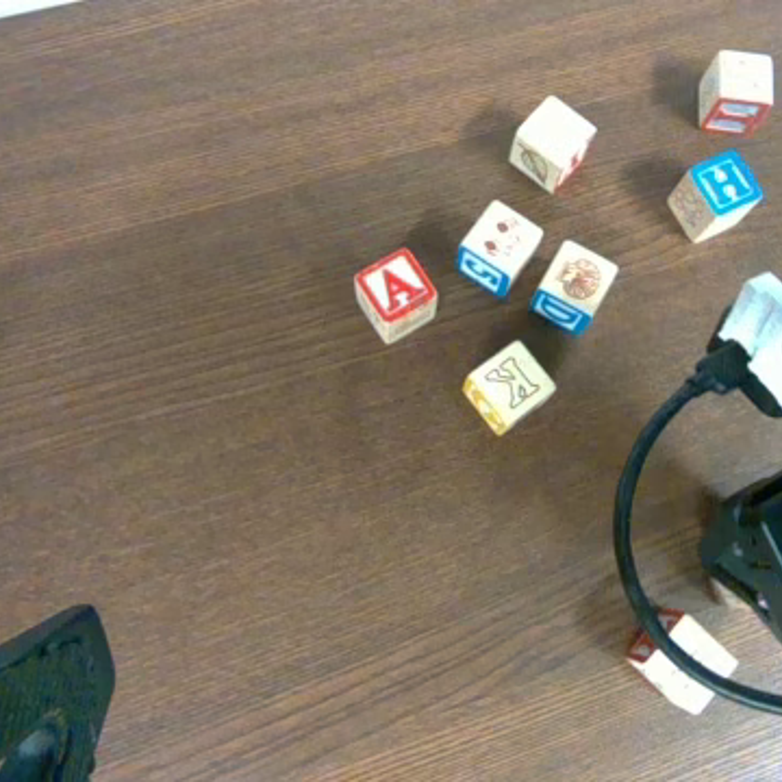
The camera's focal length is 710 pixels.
* **axial distance tip to the bird cube seen at (557,131):** 320 mm
* **required lateral move for the bird cube seen at (557,131):** Right
* **the pale block seen at (509,387) L-R distance from jaws:** 23 mm to the right
